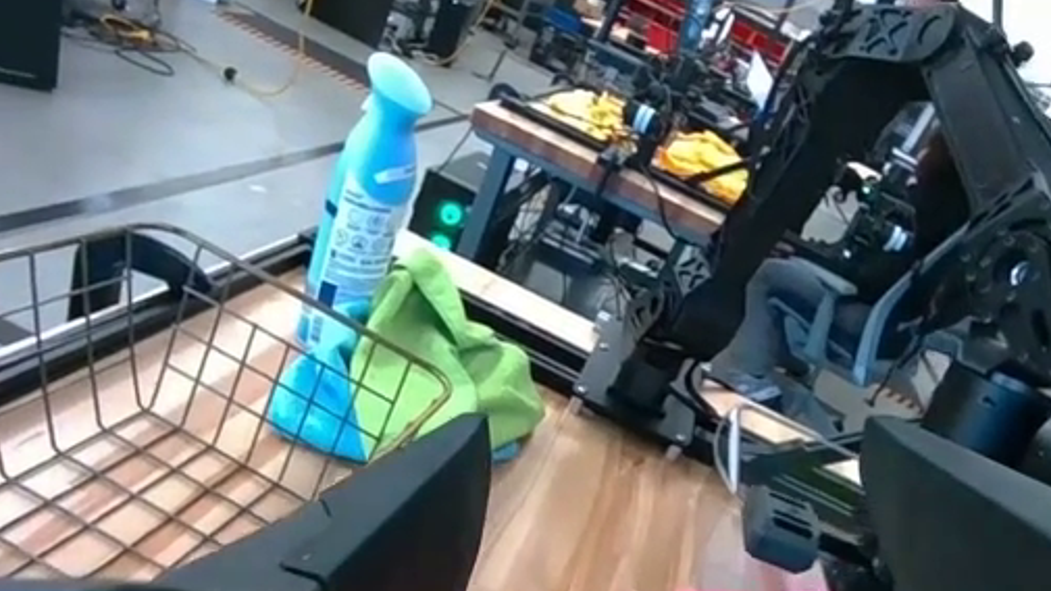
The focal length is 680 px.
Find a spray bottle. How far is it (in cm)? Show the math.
Position in the image: (371, 192)
Opposite edges: (335, 174), (410, 194)
Span in the image = √((410 − 335)² + (194 − 174)²) = 78 px
Actual span ≈ 5.6 cm
Distance from the camera = focal length × actual span ÷ span in the image = 680 × 5.6 ÷ 78 = 48.8 cm
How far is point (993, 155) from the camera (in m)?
0.364
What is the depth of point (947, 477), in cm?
8.2
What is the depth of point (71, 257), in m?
1.893
